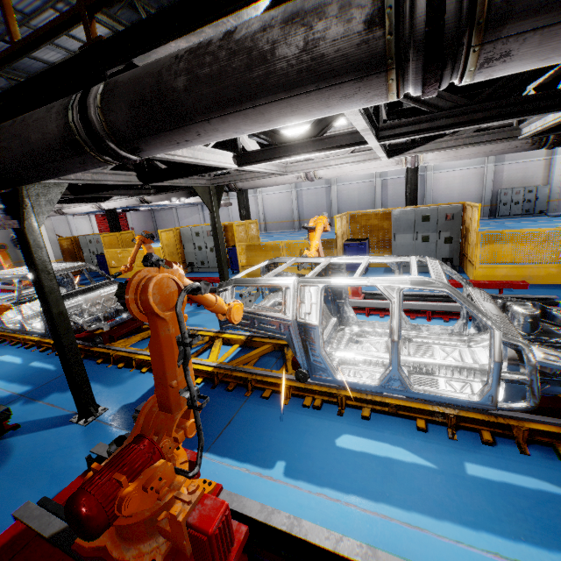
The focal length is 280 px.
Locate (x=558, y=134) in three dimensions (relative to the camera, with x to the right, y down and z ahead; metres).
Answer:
(4.26, -2.23, 4.29)

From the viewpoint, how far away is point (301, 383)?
415 centimetres

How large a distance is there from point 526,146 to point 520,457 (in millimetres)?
4568

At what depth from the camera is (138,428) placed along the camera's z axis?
2232mm

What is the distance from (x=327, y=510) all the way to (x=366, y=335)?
291 centimetres

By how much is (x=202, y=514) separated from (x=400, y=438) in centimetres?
238

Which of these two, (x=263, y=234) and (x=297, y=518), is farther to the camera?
(x=263, y=234)

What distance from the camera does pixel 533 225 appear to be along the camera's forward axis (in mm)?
16953

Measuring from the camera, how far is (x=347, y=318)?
17.0ft

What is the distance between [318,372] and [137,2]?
11.5 meters

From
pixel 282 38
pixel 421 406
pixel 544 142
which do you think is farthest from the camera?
pixel 544 142

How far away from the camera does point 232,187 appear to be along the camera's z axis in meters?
6.80

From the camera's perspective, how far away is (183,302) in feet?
6.90

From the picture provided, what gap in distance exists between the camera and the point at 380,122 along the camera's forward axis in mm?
3348

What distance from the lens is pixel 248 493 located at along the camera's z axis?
9.37 feet

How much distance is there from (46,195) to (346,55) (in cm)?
423

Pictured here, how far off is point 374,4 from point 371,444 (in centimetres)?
376

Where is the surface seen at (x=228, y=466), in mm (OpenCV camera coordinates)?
(-592, 2113, 3182)

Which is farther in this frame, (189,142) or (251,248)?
(251,248)

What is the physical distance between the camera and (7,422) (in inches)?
170

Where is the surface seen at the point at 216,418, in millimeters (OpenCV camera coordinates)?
(-893, 1940, 3941)

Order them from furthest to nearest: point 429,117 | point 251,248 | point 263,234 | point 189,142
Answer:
point 263,234, point 251,248, point 429,117, point 189,142

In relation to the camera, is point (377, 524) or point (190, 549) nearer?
point (190, 549)
